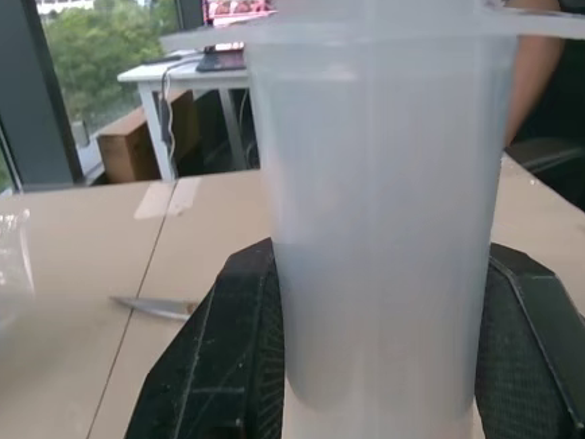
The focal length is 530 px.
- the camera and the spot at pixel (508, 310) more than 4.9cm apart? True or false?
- True
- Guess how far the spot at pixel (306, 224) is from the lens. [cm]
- 7.6cm from the camera.
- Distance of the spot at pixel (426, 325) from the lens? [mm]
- 76mm or so.
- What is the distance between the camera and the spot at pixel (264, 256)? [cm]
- It's about 8.5cm away.
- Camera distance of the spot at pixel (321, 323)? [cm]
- It's about 8.0cm away.
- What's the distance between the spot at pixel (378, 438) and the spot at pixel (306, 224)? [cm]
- Around 3.8cm.
